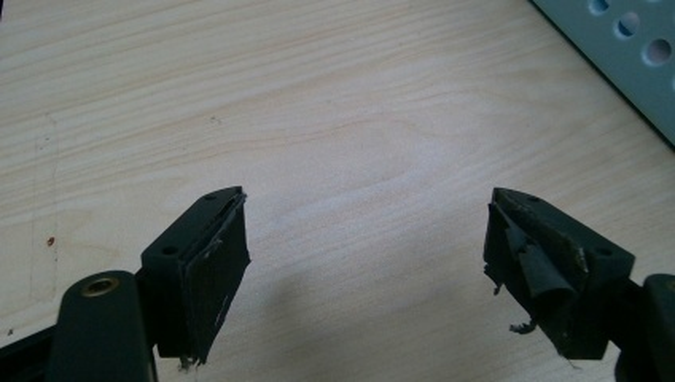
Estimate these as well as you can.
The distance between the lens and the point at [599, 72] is 15.4cm.
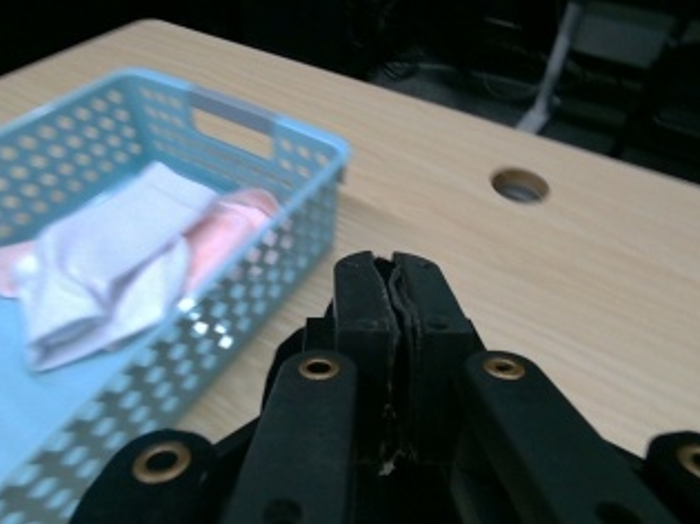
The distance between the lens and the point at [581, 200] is 40.7cm.
